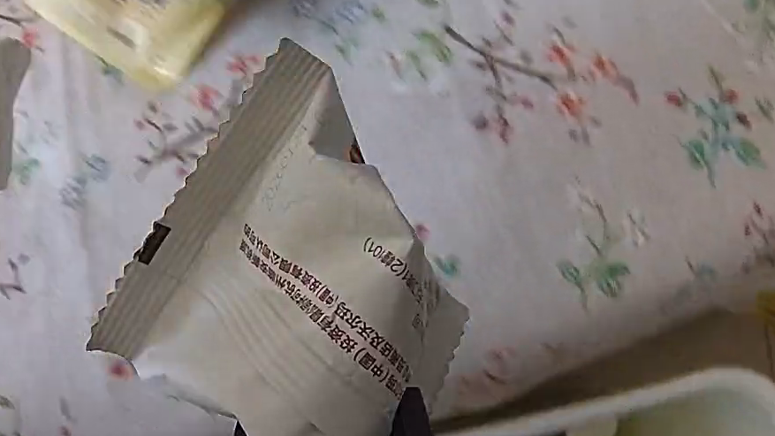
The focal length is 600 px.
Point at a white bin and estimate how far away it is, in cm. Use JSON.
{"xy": [763, 433], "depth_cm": 20.5}
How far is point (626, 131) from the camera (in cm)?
19.1
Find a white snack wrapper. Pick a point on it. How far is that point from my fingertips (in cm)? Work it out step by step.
Where the fingertips would meet: at (339, 388), depth ≈ 12.9 cm
White snack wrapper: at (279, 293), depth ≈ 9.7 cm
Ahead = object depth - fingertip depth = 9.7 - 12.9 = -3.2 cm
Right of the fingertips ≈ -1.0 cm
Down from the fingertips ≈ -2.5 cm
Distance = sqrt(ahead^2 + right^2 + down^2) = sqrt((-3.2)^2 + (-1.0)^2 + (-2.5)^2) = 4.2 cm
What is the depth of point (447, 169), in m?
0.200
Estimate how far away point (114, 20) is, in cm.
21.9
